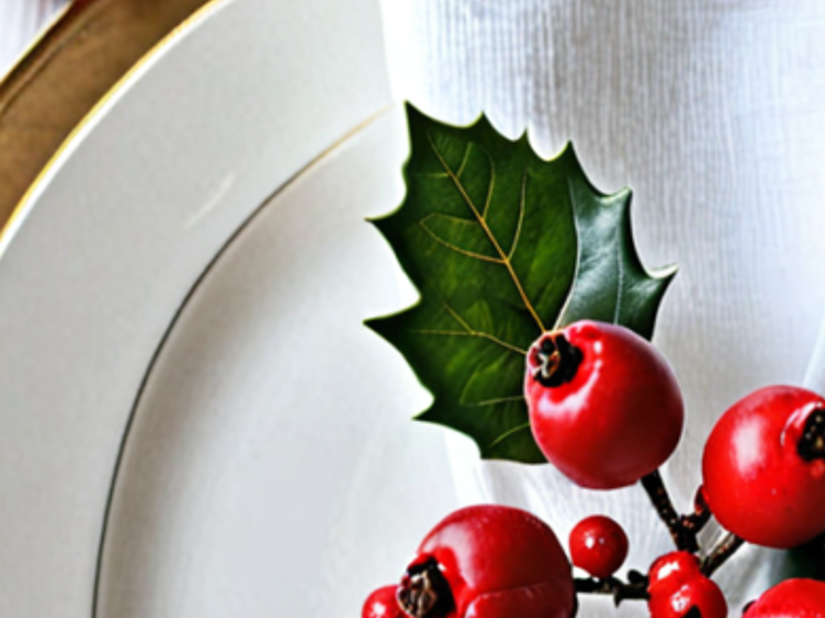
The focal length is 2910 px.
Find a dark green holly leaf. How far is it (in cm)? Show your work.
Location: (500, 269)
Edge pixels: (491, 456), (504, 136)
Size in pixels = √((504 − 491)² + (456 − 136)²) = 320 px
Actual size ≈ 5.5 cm
Depth = focal length × actual size ÷ size in pixels = 2910 × 5.5 ÷ 320 = 50.0 cm
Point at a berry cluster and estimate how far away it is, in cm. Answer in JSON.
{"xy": [682, 595], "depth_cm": 48.2}
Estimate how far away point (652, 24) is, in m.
0.554
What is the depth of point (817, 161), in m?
0.555
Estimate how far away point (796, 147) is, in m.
0.555
